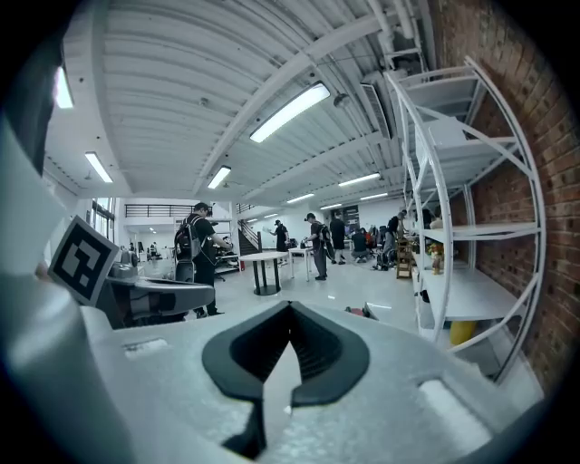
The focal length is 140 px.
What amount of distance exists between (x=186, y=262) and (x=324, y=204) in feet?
15.60

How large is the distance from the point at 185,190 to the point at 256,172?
2387 millimetres

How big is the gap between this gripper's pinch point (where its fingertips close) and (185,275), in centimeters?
165.2

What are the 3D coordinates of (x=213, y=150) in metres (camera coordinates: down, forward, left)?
(-1.562, 2.136, 1.485)

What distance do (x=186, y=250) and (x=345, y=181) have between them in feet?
13.13

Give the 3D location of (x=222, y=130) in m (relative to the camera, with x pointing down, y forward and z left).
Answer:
(-1.668, 1.768, 1.132)

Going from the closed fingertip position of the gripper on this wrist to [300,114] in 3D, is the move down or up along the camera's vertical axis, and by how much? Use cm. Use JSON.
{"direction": "up", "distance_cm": 186.3}

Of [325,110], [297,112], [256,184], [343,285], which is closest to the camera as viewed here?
[297,112]

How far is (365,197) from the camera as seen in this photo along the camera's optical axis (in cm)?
462.5

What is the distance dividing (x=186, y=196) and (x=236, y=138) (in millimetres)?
2867

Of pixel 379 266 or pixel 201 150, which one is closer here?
pixel 201 150

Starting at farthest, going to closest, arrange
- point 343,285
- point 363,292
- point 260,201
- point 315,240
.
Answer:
point 260,201
point 315,240
point 343,285
point 363,292

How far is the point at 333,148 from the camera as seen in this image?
256.6 centimetres

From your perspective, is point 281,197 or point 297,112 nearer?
point 297,112

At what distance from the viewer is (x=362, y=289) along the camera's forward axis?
86.95 inches

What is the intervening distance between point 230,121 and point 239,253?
4086 mm

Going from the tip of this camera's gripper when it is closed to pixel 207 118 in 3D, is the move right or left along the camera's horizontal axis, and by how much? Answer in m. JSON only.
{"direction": "left", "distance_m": 1.218}

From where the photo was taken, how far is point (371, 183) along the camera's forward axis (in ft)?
14.07

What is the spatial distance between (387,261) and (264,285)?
3.27m

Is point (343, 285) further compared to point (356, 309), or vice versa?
point (343, 285)

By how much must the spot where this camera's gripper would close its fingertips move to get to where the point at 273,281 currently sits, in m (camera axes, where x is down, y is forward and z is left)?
(1.090, 3.077, 0.457)

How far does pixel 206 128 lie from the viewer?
161.7cm

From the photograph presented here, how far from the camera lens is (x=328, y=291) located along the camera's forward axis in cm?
236.3

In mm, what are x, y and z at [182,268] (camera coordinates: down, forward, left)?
(385, 1259, 1218)

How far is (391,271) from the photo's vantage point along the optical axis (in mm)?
2833

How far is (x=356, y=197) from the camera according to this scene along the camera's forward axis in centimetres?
475.2

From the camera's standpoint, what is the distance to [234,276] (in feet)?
12.41
